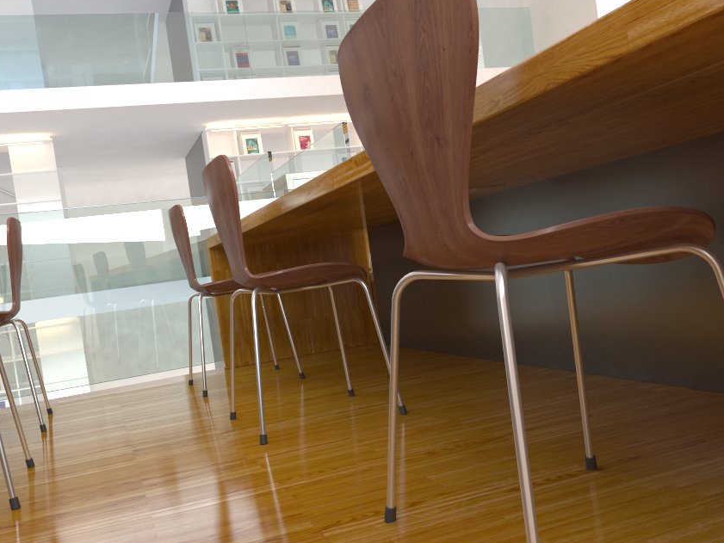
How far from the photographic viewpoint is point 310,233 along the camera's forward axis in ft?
11.1

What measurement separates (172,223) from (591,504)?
6.96 ft

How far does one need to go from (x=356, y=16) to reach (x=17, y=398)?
6835mm

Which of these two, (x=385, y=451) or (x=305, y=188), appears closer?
(x=385, y=451)

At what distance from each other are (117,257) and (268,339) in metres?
0.77

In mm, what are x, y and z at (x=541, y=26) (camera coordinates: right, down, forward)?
(2207, -3021, 9484)

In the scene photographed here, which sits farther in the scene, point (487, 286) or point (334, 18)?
point (334, 18)

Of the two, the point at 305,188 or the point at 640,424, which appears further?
the point at 305,188

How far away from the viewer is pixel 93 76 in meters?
7.89

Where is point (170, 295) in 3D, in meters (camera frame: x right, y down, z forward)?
(-0.87, 0.11, 3.46)

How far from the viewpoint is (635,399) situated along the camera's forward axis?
1.71 m

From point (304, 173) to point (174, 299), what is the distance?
142 centimetres

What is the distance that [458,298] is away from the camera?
2.80 meters

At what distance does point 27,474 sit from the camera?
1.81 metres

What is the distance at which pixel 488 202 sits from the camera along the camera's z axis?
251 cm

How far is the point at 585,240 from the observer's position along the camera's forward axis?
0.82m

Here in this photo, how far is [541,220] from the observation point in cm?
224

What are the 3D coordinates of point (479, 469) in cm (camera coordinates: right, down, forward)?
(21, 35, 133)

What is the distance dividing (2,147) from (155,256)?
6194 mm

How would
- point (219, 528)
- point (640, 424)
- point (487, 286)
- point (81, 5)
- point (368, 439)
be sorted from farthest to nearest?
point (81, 5) → point (487, 286) → point (368, 439) → point (640, 424) → point (219, 528)

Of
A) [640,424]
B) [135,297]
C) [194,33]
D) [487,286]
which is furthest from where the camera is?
[194,33]

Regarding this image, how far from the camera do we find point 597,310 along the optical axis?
80.4 inches

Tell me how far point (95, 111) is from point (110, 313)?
519 cm
